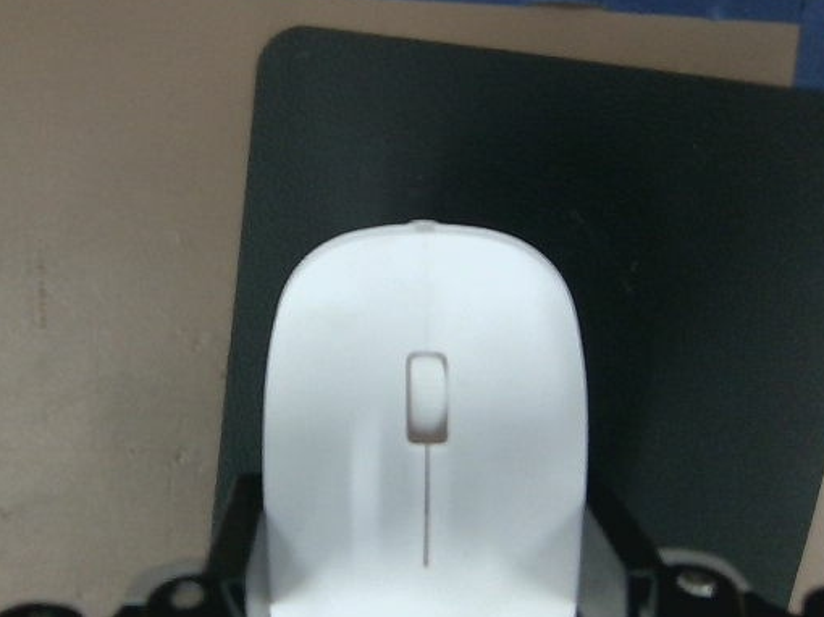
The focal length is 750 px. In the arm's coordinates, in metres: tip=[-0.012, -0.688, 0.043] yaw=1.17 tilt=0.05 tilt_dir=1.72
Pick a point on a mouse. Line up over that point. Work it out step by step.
Mouse: pixel (427, 385)
Spot straight below the gripper: (415, 509)
Gap right in the picture ≈ 0.000 m
Gap up in the picture ≈ 0.034 m
Picture right, in the arm's axes = (cos(yaw), sin(yaw)) = (cos(1.17), sin(1.17)) = (0.390, 0.921)
Picture up, in the arm's axes = (-sin(yaw), cos(yaw)) = (-0.921, 0.390)
Move = gap right × picture right + gap up × picture up = 0.000 × (0.390, 0.921) + 0.034 × (-0.921, 0.390) = (-0.031, 0.013) m
Target = tip + move = (-0.012, -0.688) + (-0.031, 0.013) = (-0.043, -0.675) m
Distance to move = √((-0.031)² + 0.013²) = 0.034 m
Already lined up (within 0.02 m)? 0.034 ≥ 0.02, so no
